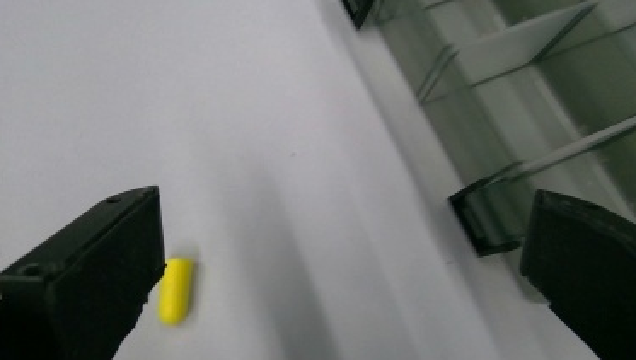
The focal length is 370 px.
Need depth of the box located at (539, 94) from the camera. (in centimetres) 17.8
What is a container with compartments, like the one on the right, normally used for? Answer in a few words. Sorting and storing small items
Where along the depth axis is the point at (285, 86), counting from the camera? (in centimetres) 17.6
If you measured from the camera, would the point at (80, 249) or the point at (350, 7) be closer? point at (80, 249)
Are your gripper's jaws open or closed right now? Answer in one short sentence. My jaws are open.
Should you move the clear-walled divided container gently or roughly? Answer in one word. Gently
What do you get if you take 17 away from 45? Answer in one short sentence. Taking 17 away from 45 leaves 28.
